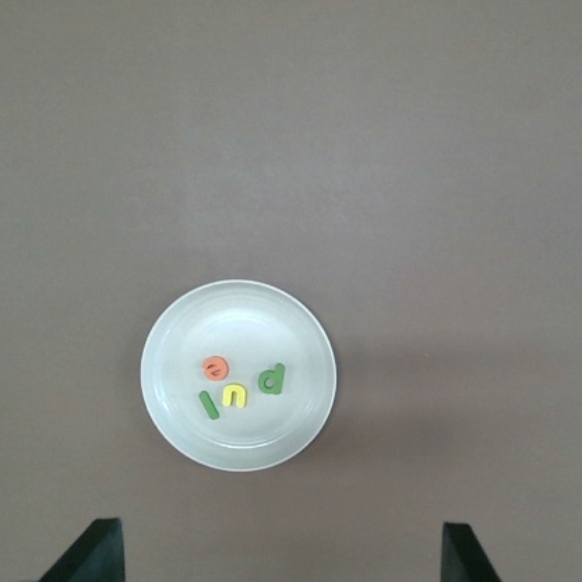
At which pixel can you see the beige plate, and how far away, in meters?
x=239, y=440, 0.571 meters
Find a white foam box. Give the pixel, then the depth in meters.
White foam box not visible
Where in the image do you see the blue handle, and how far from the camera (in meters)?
No blue handle in view
